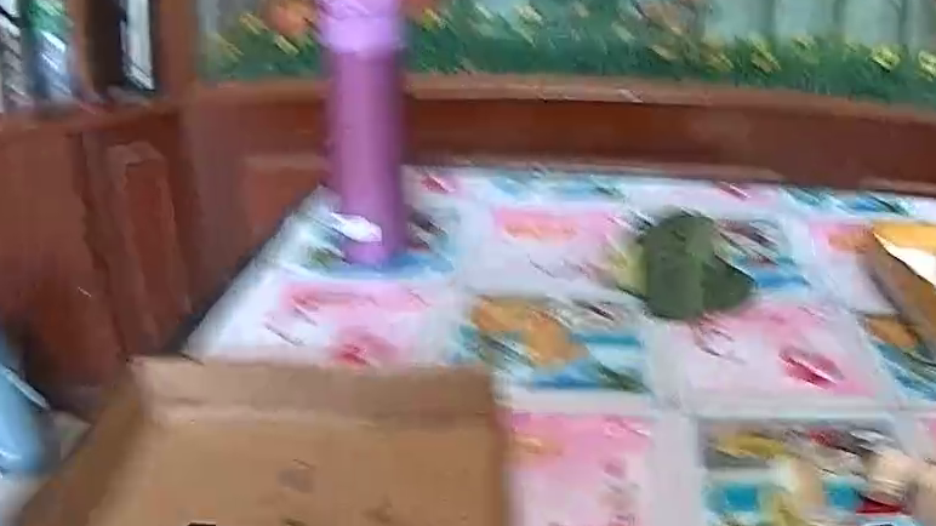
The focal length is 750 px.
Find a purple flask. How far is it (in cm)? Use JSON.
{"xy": [360, 16], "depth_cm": 50.3}
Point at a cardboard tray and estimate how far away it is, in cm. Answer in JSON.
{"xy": [360, 486], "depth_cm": 35.2}
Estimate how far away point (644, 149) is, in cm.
141.9
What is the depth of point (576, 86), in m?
1.378
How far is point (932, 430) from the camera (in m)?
0.406
